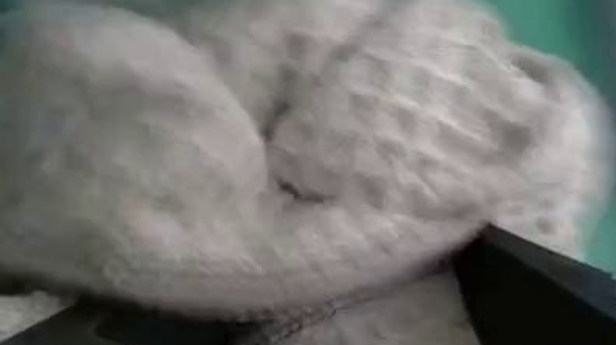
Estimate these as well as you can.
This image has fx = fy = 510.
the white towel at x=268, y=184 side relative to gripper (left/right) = left
